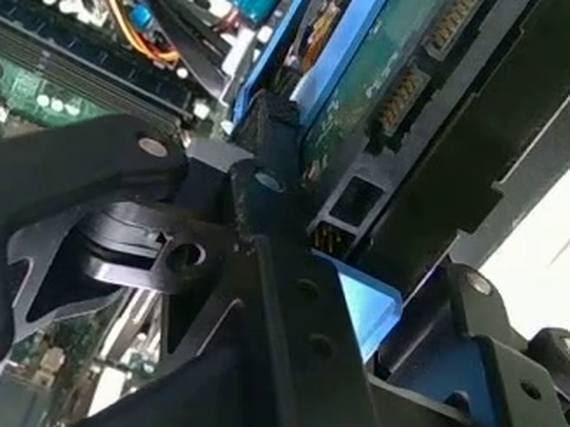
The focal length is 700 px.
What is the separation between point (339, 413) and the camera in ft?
0.236

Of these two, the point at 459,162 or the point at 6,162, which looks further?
the point at 459,162

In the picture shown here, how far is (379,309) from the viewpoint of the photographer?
0.411ft

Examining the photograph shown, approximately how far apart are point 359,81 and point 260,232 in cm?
3.8

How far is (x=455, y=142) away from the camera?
11.1 centimetres

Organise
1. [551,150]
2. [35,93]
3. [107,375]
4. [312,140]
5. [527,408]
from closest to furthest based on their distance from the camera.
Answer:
1. [527,408]
2. [312,140]
3. [551,150]
4. [35,93]
5. [107,375]

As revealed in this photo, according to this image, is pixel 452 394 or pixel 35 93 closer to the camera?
pixel 452 394

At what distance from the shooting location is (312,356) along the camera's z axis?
0.257 feet

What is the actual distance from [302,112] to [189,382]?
8.5 cm

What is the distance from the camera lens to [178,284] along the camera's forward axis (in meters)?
0.107

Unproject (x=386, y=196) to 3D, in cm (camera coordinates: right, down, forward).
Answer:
(1.7, -0.3, 11.7)

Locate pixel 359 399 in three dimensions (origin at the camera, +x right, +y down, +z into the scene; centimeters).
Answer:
(0.8, 2.0, 7.5)

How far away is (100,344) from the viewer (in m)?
0.393

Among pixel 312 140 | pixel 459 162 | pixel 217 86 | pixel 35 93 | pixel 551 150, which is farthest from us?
pixel 35 93

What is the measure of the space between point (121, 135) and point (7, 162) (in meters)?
0.022

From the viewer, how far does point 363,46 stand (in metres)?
0.131

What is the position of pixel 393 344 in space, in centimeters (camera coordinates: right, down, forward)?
(1.9, 2.3, 12.5)

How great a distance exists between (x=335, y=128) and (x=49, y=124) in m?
0.290

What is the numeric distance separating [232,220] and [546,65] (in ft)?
0.176

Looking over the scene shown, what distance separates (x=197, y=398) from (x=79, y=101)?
326mm

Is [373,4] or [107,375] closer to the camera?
[373,4]

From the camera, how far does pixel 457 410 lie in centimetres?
9.3

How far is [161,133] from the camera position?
11.4cm
